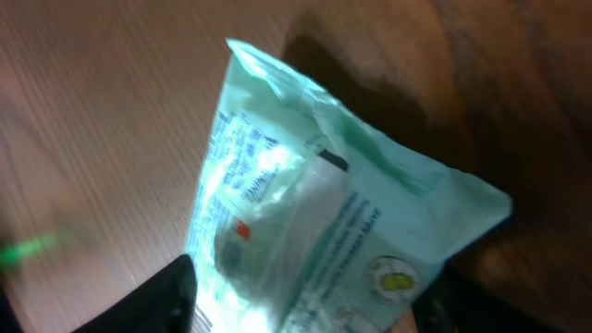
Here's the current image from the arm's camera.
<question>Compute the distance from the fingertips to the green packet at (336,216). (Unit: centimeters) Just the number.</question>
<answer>3.5</answer>
